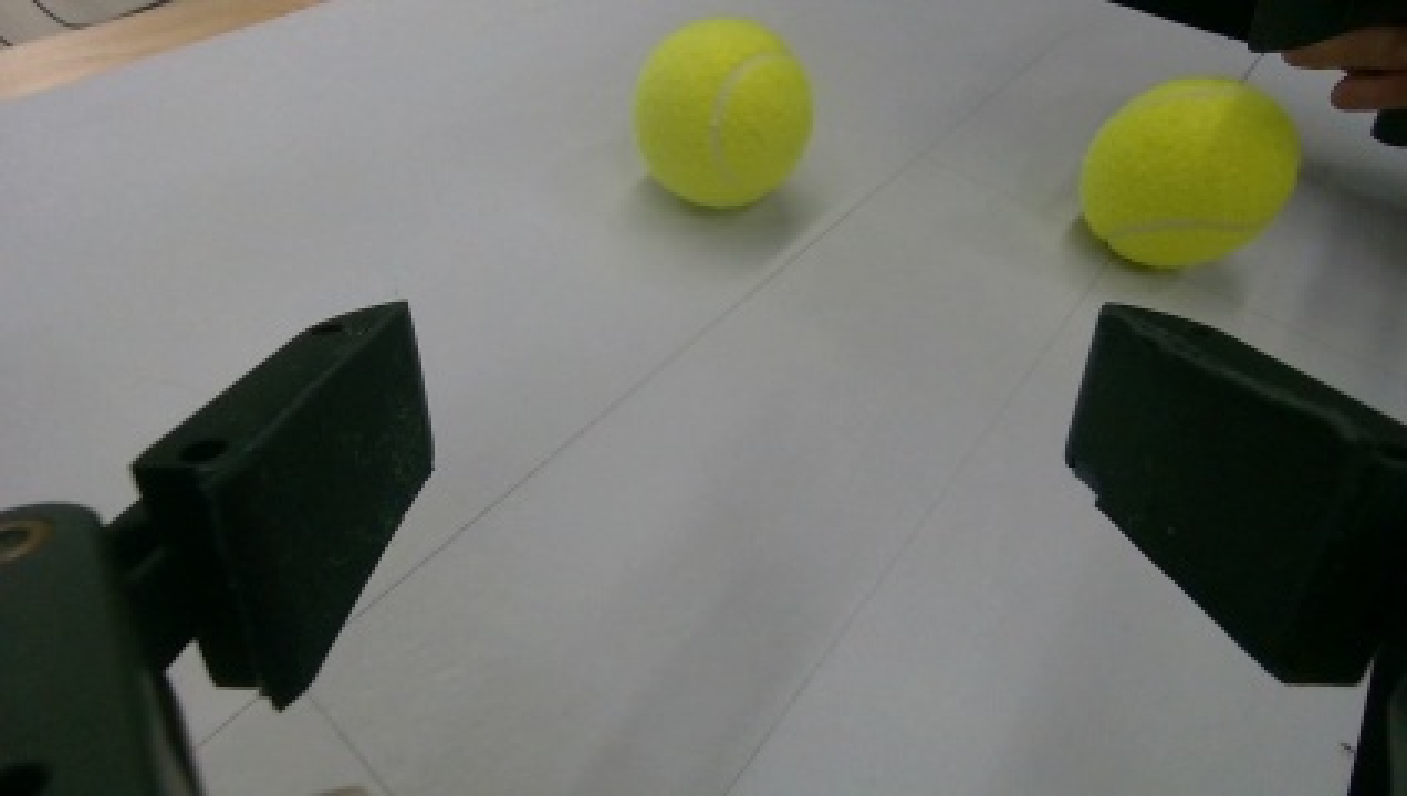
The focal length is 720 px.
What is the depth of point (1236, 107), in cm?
23.8
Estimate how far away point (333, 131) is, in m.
0.30
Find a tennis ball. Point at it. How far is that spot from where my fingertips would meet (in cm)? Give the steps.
Where the fingertips would meet: at (734, 366), depth ≈ 10.8 cm
Tennis ball: at (1189, 174), depth ≈ 23.8 cm
Forward = object depth - fingertip depth = 23.8 - 10.8 = 13.0 cm
Right of the fingertips ≈ 15.8 cm
Down from the fingertips ≈ -7.0 cm
Total distance = √(forward² + right² + down²) = √(13.0² + 15.8² + (-7.0)²) = 21.6 cm
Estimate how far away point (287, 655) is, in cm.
6.8
